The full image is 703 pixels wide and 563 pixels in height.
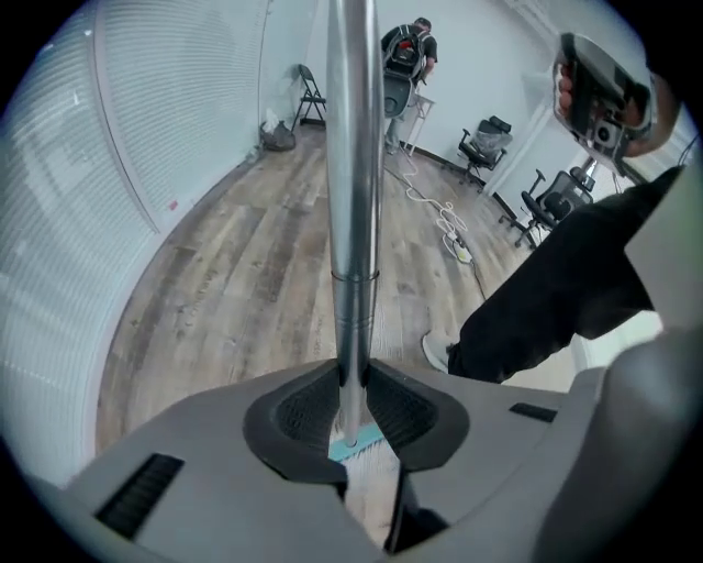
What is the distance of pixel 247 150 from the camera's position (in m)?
0.87

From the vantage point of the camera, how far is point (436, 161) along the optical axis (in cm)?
200.1

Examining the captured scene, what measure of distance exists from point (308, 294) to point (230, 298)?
245mm

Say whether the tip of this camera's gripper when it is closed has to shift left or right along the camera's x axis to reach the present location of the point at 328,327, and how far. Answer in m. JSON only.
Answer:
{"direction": "left", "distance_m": 0.074}

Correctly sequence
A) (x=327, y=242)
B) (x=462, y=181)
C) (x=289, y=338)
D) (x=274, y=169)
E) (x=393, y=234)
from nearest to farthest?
(x=289, y=338) < (x=327, y=242) < (x=393, y=234) < (x=274, y=169) < (x=462, y=181)

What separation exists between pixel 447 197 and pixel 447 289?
1.07 meters

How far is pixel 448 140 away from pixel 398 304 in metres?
2.70

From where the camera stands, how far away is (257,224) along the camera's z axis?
60.9 cm

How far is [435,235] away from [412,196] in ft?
1.30

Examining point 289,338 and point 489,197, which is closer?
point 289,338

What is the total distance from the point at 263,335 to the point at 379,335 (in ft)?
1.11

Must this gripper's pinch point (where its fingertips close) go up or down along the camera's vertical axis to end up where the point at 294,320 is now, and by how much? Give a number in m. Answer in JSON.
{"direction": "down", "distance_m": 0.059}

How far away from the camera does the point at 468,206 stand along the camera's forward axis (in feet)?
4.27

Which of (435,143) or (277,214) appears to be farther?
(435,143)

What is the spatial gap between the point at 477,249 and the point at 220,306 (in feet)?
4.39

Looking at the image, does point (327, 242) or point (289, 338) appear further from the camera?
point (327, 242)

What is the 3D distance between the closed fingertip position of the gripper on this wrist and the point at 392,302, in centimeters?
46.8

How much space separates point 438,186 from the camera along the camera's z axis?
134.4 cm

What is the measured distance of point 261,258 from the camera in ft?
1.76

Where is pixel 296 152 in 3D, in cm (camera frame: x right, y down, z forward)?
(-43.0, -100.6, 105.8)

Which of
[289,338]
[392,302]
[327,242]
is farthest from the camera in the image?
[327,242]

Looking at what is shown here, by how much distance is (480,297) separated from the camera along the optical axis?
672 millimetres

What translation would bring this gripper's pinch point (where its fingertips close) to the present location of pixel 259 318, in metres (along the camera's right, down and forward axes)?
(-0.272, 0.052, 0.326)

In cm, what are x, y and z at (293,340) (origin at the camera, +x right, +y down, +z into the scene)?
(-15.9, 16.2, 43.0)

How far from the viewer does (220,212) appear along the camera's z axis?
60.2cm

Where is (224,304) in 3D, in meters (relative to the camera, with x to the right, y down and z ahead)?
(-0.383, 0.067, 0.427)

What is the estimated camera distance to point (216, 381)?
0.32 metres
